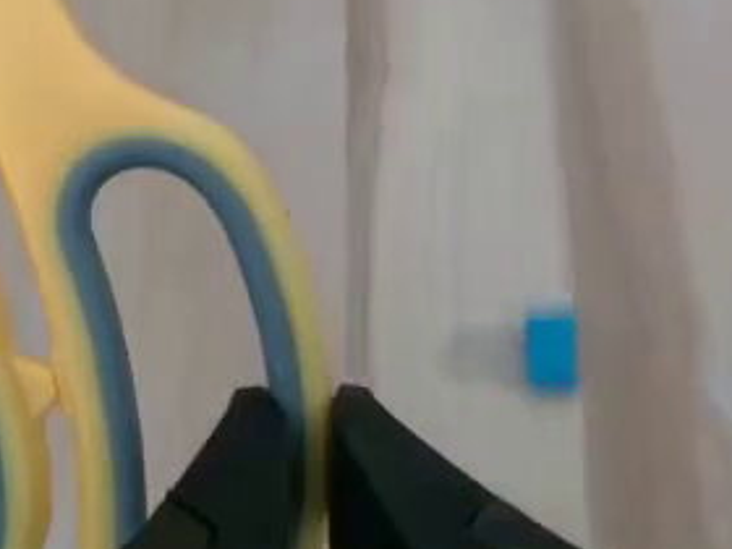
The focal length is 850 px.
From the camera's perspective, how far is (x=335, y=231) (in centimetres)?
20.0

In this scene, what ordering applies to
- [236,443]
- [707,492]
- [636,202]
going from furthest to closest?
1. [636,202]
2. [707,492]
3. [236,443]

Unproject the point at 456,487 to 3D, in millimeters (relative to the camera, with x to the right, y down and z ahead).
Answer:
(8, 19, 79)

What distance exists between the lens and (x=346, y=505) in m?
0.08

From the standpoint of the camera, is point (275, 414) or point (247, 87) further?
point (247, 87)

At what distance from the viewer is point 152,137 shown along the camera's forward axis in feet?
0.32

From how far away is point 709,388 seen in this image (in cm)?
18.6

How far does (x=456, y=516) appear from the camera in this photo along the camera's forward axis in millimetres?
72

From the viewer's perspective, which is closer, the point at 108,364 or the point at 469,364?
the point at 108,364

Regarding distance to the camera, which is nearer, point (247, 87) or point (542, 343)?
point (542, 343)

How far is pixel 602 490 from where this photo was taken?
17.9 centimetres

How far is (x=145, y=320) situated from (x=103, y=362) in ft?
0.32

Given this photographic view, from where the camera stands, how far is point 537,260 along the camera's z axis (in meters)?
0.20

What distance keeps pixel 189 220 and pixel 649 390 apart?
107 mm

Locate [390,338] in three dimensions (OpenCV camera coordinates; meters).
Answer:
(0.005, 0.014, 0.191)

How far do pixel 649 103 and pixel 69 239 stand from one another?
15.3 cm

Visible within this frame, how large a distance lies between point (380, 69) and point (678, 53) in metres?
0.07

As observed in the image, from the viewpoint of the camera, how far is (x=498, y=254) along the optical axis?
7.75 inches

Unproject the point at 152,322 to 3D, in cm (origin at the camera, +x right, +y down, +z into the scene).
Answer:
(-5.0, 1.1, 19.3)

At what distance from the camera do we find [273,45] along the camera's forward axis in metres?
0.22

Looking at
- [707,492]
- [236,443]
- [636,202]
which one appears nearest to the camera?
[236,443]

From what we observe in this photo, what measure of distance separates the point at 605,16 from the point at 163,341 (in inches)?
5.17

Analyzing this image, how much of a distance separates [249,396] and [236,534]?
0.118ft
